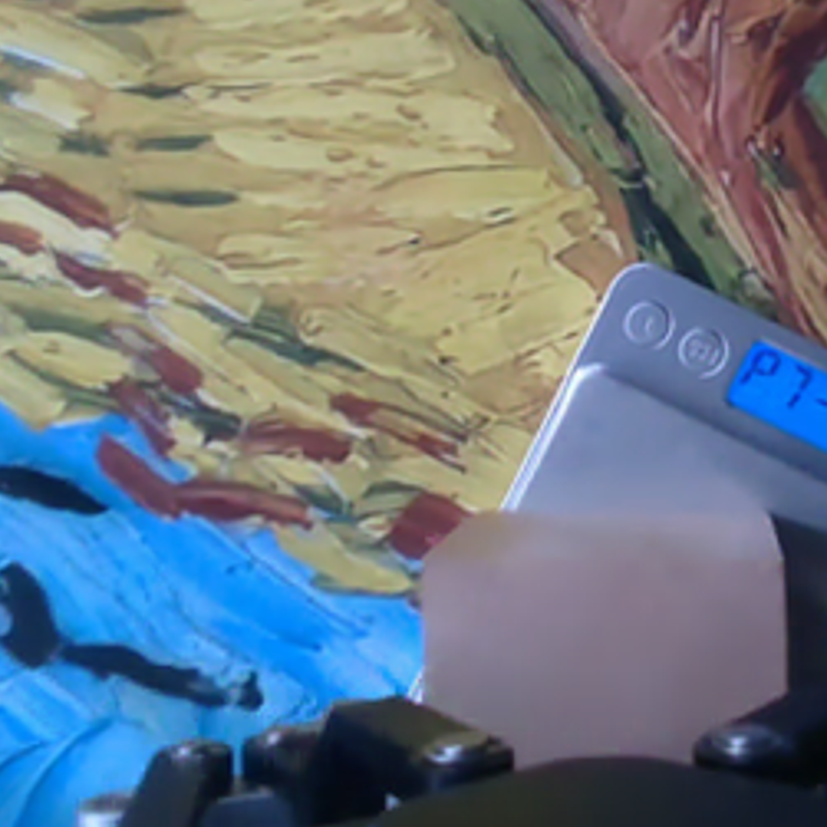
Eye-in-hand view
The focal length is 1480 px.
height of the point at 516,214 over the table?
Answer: 0.0 cm
